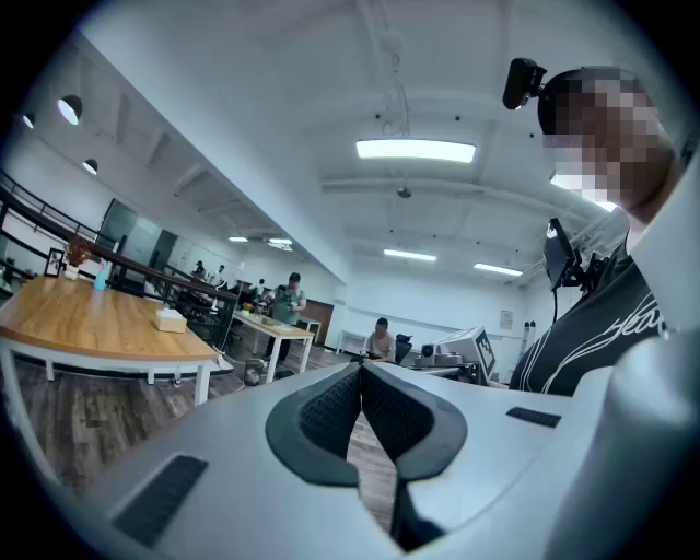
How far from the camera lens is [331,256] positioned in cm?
491.9

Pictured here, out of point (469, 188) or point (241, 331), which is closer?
point (469, 188)

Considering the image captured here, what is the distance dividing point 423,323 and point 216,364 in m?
5.709

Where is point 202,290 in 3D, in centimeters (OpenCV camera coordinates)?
(-200.4, 14.0, 172.0)

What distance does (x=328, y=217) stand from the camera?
14.324 feet

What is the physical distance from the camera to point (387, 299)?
5921 mm

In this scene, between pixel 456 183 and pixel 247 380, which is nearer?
pixel 247 380

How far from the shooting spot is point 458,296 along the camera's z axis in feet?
17.532

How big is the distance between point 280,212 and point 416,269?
491.0 centimetres

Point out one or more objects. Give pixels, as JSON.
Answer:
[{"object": "tissue holder", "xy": [168, 321]}]

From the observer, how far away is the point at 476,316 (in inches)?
197.63

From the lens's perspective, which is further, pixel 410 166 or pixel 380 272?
pixel 380 272

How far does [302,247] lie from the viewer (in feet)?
11.765

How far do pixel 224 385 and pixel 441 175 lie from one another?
5.119m

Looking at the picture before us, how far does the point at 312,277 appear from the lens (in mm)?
6815

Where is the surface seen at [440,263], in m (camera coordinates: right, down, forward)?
(3.013, -0.595, 5.471)

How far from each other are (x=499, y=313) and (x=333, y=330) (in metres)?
6.241

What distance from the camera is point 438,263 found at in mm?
5505
